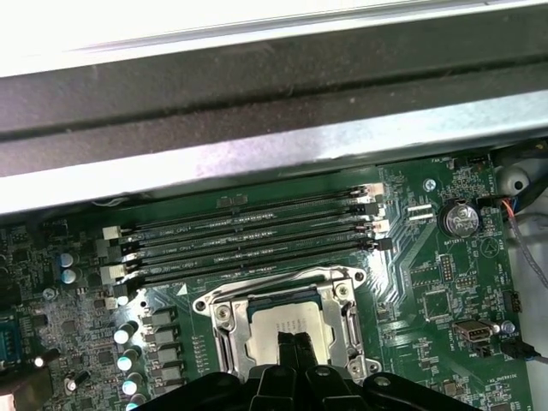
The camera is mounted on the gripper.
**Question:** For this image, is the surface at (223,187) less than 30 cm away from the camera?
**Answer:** Yes.

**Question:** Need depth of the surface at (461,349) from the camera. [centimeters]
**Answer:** Roughly 20.6 cm.

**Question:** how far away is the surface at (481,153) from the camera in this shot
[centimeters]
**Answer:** About 20.7 cm from the camera.

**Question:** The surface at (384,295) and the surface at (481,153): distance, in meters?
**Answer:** About 0.106 m, straight-line.

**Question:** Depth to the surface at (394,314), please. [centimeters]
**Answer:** The camera is 20.3 cm from the surface at (394,314).

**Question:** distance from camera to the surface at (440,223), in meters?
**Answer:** I'd estimate 0.205 m.

